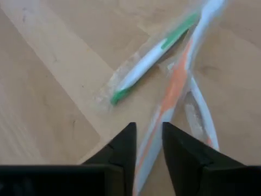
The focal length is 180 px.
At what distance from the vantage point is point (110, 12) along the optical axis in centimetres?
19.1

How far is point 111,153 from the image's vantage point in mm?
65

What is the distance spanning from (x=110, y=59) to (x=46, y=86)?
7.0 cm

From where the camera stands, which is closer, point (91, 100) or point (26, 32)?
point (91, 100)

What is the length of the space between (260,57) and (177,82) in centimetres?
6.5

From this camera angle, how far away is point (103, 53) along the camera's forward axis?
0.563ft

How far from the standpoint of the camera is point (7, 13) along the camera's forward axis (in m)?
0.238

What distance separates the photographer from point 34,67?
0.612ft

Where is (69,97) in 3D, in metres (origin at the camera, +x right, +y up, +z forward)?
(-0.056, 0.000, 0.161)

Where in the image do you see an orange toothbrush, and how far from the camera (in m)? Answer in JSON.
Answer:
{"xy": [170, 89], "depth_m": 0.140}

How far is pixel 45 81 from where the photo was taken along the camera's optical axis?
6.89 inches

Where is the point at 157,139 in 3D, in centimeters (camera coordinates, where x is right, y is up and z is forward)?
(2.0, -3.0, 12.8)

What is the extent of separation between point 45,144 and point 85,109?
0.147 ft

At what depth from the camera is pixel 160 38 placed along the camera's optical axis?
0.532 feet

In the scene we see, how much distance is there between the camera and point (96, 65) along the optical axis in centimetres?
16.8

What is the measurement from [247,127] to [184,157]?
75 mm

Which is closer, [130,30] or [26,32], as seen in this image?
[130,30]

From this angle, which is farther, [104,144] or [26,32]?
[26,32]
